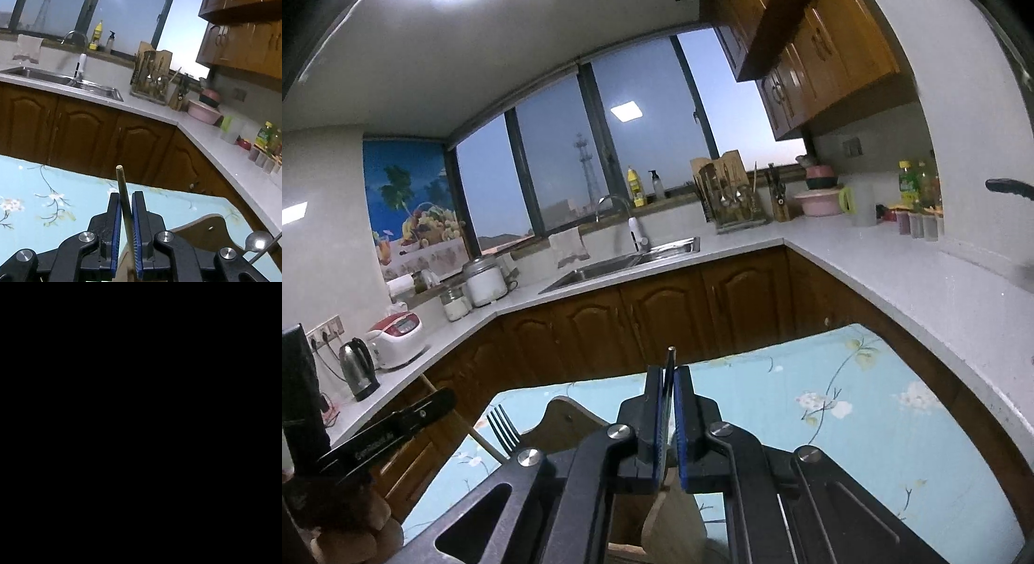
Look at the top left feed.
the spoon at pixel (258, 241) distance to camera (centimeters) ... 19
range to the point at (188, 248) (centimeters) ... 7
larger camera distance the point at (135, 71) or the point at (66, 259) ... point at (135, 71)
